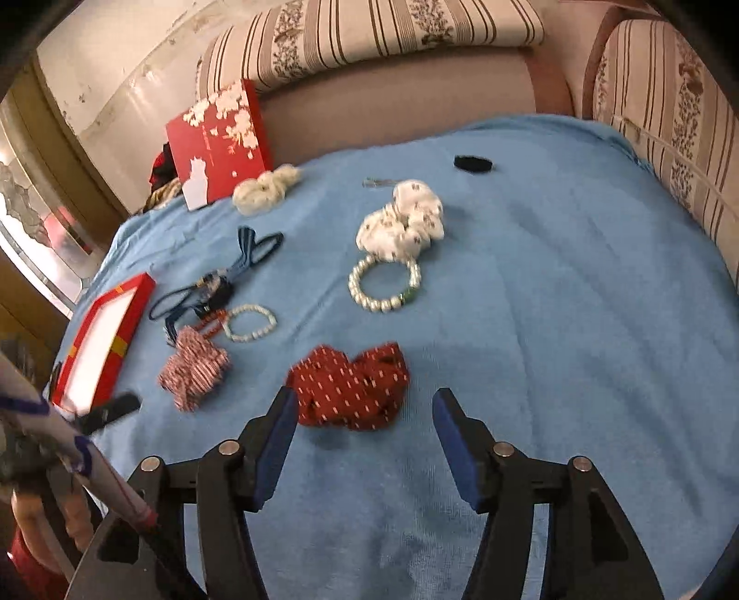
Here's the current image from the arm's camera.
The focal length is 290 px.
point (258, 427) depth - 8 cm
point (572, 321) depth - 17 cm
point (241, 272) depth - 32 cm
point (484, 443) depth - 8 cm
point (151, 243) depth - 53 cm
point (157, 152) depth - 78 cm
